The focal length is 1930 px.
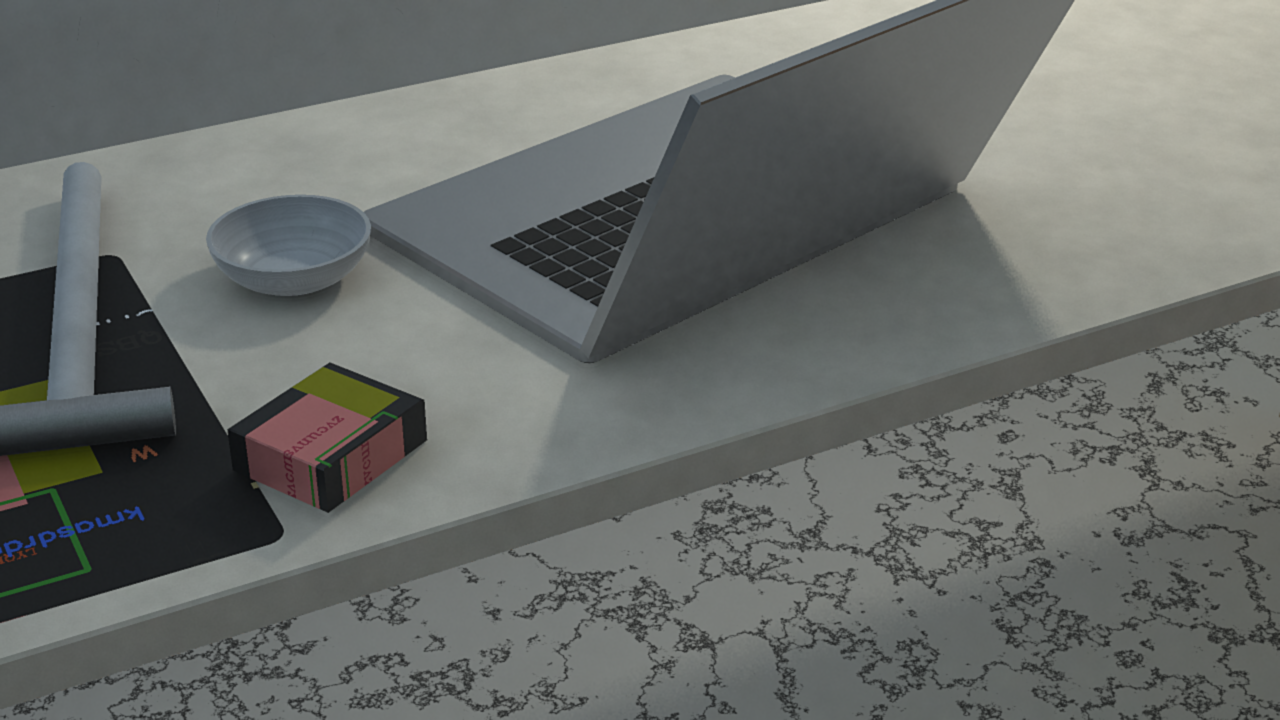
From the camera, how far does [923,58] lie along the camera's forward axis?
1098 mm

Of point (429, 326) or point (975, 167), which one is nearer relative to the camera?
point (429, 326)

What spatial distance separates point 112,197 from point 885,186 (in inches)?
20.27

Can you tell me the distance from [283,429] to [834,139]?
1.151 feet

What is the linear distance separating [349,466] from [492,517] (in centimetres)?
7.8

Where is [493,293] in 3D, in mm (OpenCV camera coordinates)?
(-88, -40, 1166)

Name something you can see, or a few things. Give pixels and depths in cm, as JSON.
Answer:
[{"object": "hammer", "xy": [75, 349], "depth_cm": 108.5}, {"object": "bowl", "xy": [289, 243], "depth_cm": 122.9}]

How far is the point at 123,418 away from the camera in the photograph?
1036 mm

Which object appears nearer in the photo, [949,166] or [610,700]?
[949,166]

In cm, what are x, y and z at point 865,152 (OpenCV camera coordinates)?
(13.4, -12.3, 115.0)

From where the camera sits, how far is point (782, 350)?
1134mm

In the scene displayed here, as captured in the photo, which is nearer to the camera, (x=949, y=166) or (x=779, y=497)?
(x=949, y=166)

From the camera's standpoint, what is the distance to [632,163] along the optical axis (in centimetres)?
131.6

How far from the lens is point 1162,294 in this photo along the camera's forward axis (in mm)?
1191

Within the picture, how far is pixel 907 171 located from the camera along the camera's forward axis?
1.221 meters

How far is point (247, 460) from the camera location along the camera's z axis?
40.00 inches

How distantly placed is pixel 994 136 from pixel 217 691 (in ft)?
2.971

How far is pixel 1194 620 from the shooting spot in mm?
1896
